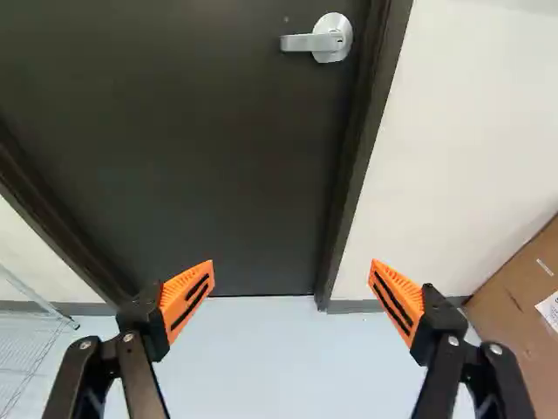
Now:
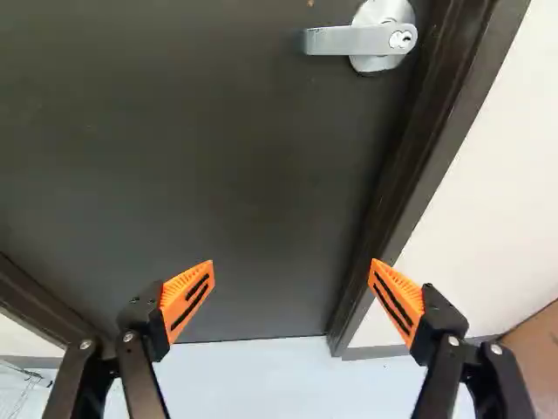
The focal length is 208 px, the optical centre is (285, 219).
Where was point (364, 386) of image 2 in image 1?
[344, 334]
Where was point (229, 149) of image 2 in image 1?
[234, 117]
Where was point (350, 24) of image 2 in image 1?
[311, 32]
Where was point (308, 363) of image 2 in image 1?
[297, 315]
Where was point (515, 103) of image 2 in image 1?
[419, 80]
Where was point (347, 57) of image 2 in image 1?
[310, 52]
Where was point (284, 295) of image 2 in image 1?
[276, 249]
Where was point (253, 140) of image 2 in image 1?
[250, 110]
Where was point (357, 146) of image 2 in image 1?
[323, 116]
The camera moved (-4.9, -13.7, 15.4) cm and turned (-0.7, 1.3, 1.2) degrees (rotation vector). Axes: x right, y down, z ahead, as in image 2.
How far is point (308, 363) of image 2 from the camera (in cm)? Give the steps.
Same point in image 1: (297, 315)
Lens distortion: small
Corrected for the turn = (297, 315) rotated by (0.7, -1.3, -1.2) degrees = (294, 312)
Shift in y = 312 − 363 = -51 px
Pixels from centre = 312 − 219 = 93 px
Depth = (focal length × move down − pixels from centre × move ahead) ÷ shift = (208 × (-13.7) − 93 × 15.4) ÷ (-51) = (-2849.6 − 1432.2) ÷ (-51) = -4281.8 ÷ (-51) = 84.0 cm
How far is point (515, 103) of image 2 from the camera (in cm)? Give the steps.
Same point in image 1: (419, 80)
Lens distortion: too large to triangulate
Depth ≈ 26.4 cm
